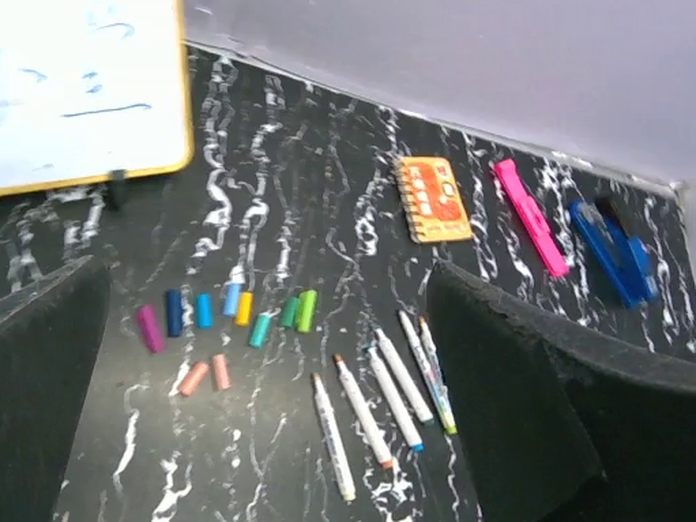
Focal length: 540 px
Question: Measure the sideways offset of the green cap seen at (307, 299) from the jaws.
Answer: Right: 3.5 cm.

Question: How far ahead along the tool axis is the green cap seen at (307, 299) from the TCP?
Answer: 18.7 cm.

